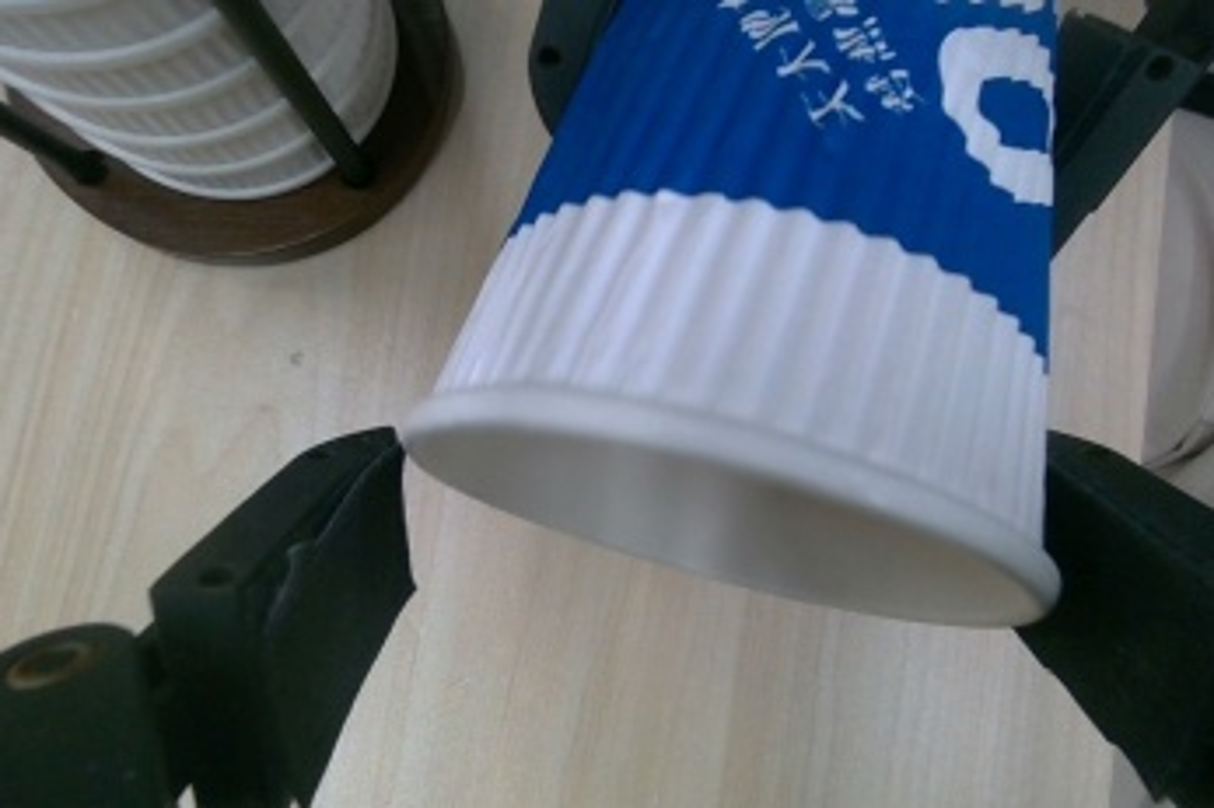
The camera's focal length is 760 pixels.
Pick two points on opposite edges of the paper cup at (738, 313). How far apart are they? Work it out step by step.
True size ≈ 5.7 cm
Edges: (474, 313), (1044, 313)
Size in pixels = 1044 - 474 = 570 px
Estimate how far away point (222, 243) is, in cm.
18.5
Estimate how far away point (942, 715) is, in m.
0.20
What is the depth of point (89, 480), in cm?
18.7
